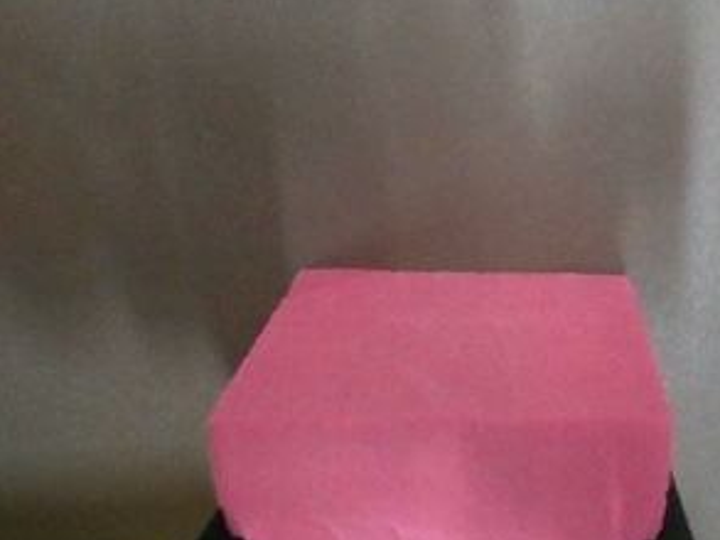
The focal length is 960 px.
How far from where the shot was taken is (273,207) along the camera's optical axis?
0.17 m

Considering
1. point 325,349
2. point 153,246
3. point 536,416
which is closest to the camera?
point 536,416

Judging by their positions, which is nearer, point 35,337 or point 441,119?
point 441,119

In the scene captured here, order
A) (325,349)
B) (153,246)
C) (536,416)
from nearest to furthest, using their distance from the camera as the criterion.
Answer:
(536,416) → (325,349) → (153,246)

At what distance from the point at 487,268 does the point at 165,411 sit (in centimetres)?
6.7

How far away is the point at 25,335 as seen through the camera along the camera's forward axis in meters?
0.19

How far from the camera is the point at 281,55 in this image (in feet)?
0.54

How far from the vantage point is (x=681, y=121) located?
6.33 inches

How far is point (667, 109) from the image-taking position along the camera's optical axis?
16.0 centimetres

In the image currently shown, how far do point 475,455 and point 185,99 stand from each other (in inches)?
3.19

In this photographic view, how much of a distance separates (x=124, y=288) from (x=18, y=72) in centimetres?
4.2

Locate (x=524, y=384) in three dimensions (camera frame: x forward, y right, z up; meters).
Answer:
(0.135, 0.023, -0.016)

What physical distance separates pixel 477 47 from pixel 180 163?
56mm

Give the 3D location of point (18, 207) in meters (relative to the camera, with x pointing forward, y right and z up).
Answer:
(0.179, -0.059, 0.012)

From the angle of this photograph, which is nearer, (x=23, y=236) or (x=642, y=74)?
(x=642, y=74)

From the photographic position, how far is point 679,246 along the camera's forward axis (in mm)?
169

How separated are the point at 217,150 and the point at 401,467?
69 mm

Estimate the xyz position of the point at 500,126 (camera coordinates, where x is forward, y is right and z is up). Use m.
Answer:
(0.164, 0.024, 0.025)

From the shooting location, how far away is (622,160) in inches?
6.46

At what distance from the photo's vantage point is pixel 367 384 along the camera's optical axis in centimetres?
13.7

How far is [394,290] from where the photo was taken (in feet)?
0.55

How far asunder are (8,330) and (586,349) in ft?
0.35
